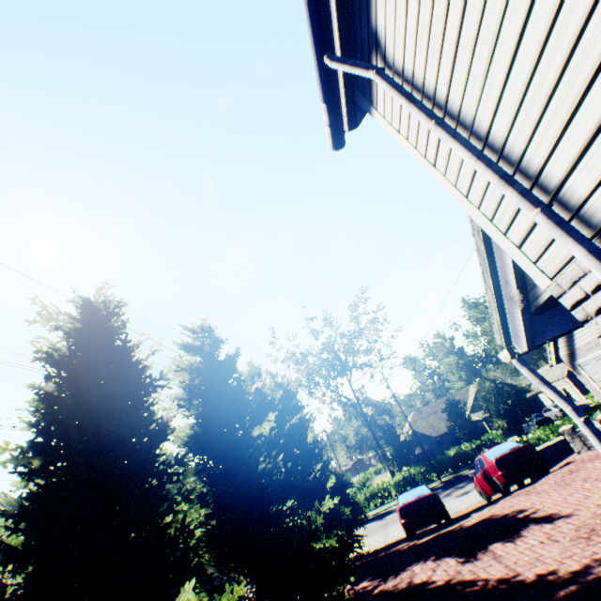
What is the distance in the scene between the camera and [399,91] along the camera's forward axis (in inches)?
111

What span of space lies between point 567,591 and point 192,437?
924cm

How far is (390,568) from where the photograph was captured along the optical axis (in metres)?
9.34

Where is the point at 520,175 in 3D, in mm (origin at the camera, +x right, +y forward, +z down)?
(1546, 2109, -880)

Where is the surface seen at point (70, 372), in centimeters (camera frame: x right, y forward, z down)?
(-435, 570, 136)

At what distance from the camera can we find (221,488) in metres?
8.73

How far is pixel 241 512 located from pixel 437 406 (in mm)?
45997

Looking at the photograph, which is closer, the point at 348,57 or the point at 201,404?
the point at 348,57

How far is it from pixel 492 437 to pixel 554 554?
105 ft

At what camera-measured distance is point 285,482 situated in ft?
48.1

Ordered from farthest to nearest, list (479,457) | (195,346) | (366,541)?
1. (366,541)
2. (479,457)
3. (195,346)

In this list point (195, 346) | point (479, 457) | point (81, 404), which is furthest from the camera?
point (479, 457)

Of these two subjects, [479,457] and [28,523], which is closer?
[28,523]

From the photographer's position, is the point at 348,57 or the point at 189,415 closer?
the point at 348,57

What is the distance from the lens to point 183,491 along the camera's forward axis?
5.60 meters

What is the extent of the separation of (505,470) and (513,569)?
21.6 ft

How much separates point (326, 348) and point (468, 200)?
33674 millimetres

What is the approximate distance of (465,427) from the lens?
29812mm

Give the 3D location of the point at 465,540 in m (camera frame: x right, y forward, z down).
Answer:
(4.54, 8.27, 6.61)

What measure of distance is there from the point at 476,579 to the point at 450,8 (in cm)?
905

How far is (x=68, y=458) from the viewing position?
16.8 ft

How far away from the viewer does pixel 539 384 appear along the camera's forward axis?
3.09 metres

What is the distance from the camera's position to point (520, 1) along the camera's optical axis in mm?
1618
